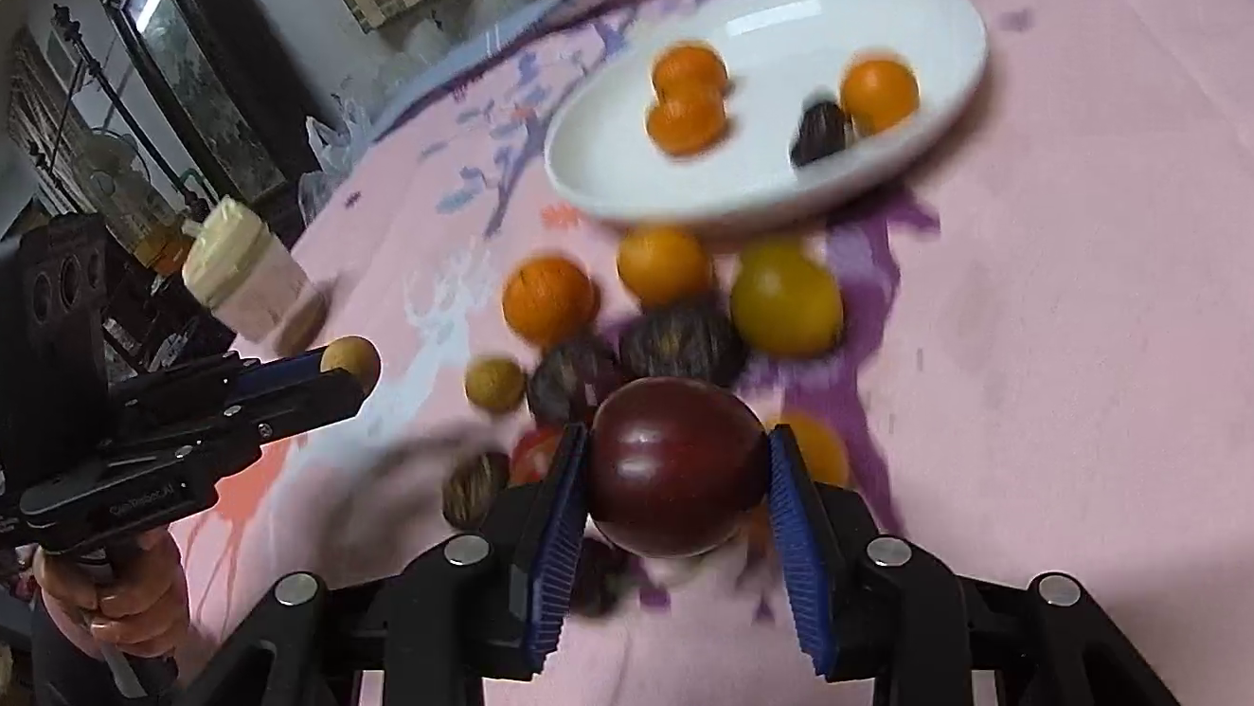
If this photo were printed on clear film and viewed from the front, would the jar be on the left or right of the dark red plum?
Left

Which half of the frame is the worse place to drop a tool that must not touch the jar, right or left?
Left

Turn the image upside down: which of the jar or the dark red plum would now appear higher?
The dark red plum

When a scanner sweeps this picture from top to bottom, does it reach the yellow-green fruit at (786, 298) later than the dark red plum?
No

Which statement about distance from the camera is false: the dark red plum is nearer or the jar is nearer?
The jar is nearer

